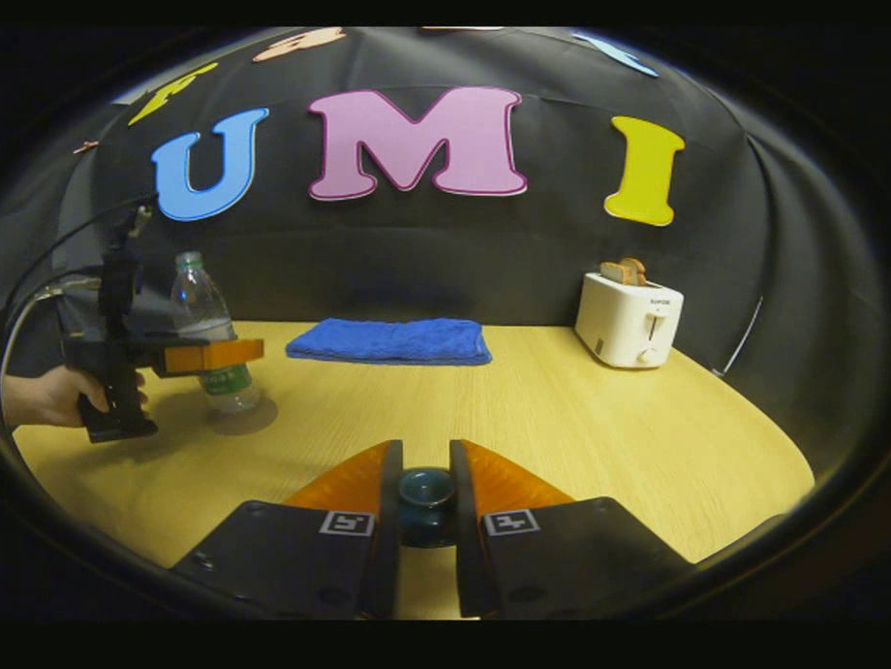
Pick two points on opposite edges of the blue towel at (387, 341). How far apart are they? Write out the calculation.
True size ≈ 36.5 cm
Edge pixels: (293, 341), (484, 342)
Apparent size = √((484 - 293)² + (342 - 341)²) = 191 px
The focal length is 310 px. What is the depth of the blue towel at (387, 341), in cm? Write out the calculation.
Distance = focal length × true size / apparent size = 310 × 36.5 / 191 = 59.2 cm
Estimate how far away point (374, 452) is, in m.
0.127
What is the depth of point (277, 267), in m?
0.607
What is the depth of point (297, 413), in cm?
36.9
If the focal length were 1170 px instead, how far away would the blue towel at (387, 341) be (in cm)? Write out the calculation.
Distance = focal length × true size / apparent size = 1170 × 36.5 / 191 = 223.6 cm
